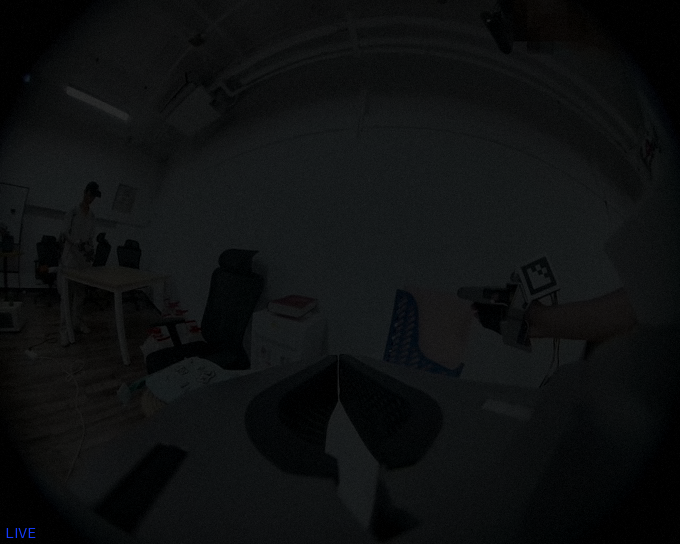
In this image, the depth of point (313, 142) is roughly 106.0cm.
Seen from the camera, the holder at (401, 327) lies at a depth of 54.1cm.
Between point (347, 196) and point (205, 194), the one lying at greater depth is point (205, 194).
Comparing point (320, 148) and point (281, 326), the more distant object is point (320, 148).
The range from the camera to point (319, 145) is 104.4cm.
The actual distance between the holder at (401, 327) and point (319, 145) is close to 134.0cm.
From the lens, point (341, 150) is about 98.8cm away.
